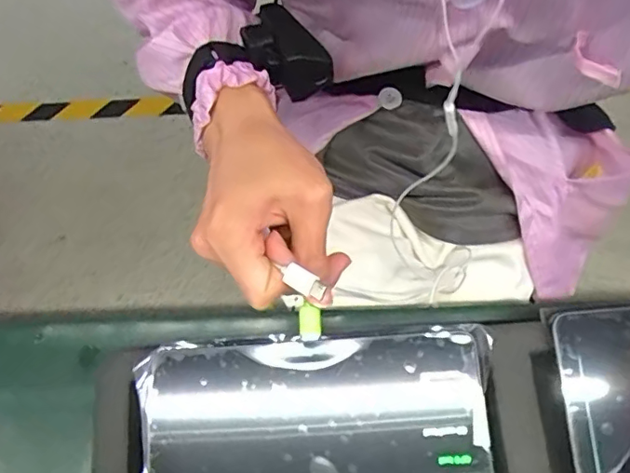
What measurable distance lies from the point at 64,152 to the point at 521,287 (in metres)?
0.988

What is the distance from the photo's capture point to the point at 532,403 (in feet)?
0.901

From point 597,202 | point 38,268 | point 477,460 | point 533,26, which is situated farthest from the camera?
point 38,268

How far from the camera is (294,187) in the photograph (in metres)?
0.268

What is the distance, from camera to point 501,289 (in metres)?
0.475

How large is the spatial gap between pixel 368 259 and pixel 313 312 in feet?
0.537

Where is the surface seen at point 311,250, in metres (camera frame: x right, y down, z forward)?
(-0.002, 0.007, 0.275)

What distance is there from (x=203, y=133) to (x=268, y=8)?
0.105 meters

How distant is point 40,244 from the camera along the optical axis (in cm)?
109.9

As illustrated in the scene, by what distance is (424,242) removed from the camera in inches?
18.38

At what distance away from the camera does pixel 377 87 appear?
17.86 inches

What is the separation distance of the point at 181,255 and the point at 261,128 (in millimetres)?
856

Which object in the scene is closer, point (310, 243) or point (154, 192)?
point (310, 243)

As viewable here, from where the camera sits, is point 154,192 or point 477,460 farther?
point 154,192

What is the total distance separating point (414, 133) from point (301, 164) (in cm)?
20.2

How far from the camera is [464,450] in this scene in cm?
26.5

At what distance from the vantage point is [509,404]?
0.274m

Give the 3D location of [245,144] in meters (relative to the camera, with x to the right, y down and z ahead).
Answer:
(-0.037, -0.048, 0.285)

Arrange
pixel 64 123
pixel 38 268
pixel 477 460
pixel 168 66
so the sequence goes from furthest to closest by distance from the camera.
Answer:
1. pixel 64 123
2. pixel 38 268
3. pixel 168 66
4. pixel 477 460

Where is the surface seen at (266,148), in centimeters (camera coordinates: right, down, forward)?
(-2.5, -4.5, 28.1)

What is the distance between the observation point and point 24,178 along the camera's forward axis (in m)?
1.208

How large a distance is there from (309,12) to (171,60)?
0.102 metres

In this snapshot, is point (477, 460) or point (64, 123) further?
point (64, 123)
